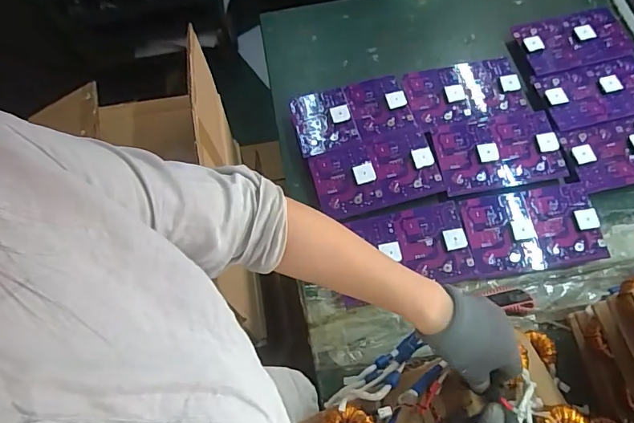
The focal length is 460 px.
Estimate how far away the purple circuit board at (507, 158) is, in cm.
75.9
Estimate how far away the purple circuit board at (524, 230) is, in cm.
70.6
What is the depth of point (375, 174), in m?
0.744
